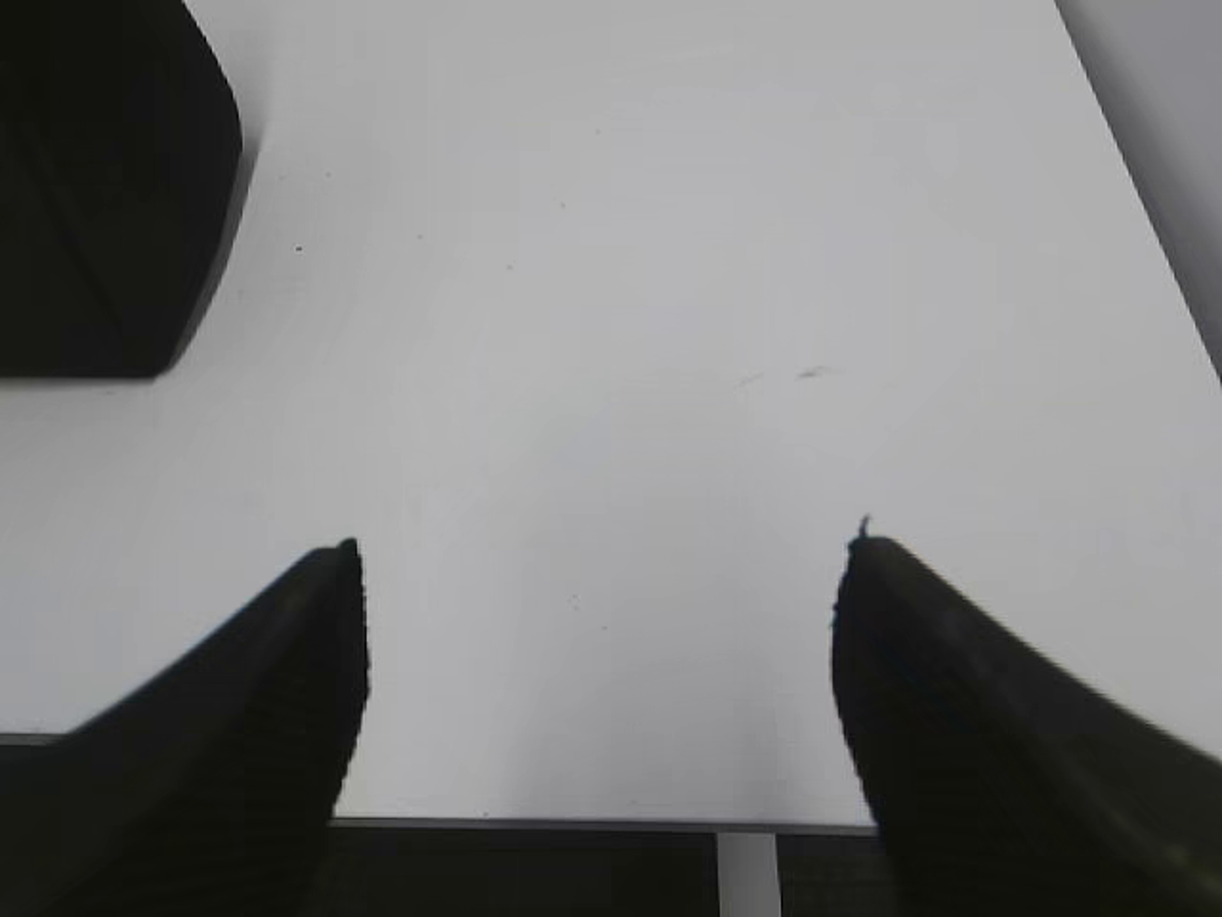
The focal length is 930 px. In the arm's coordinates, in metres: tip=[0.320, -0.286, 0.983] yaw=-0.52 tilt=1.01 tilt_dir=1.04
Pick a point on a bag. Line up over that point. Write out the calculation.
Bag: pixel (94, 191)
Where the gripper would land: (587, 874)
Offset right in the image ≈ -0.177 m
Offset up in the image ≈ 0.214 m
Image right, in the arm's axes = (cos(yaw), sin(yaw)) = (cos(-0.52), sin(-0.52)) = (0.868, -0.497)
Image up, in the arm's axes = (-sin(yaw), cos(yaw)) = (0.497, 0.868)
Move = offset right * image right + offset up * image up = -0.177 * (0.868, -0.497) + 0.214 * (0.497, 0.868) = (-0.047, 0.274) m
Target = tip + move = (0.320, -0.286) + (-0.047, 0.274) = (0.273, -0.012) m
Distance to move = sqrt((-0.047)^2 + 0.274^2) = 0.278 m
Lined up already (within 0.02 m)? 0.278 >= 0.02, so no
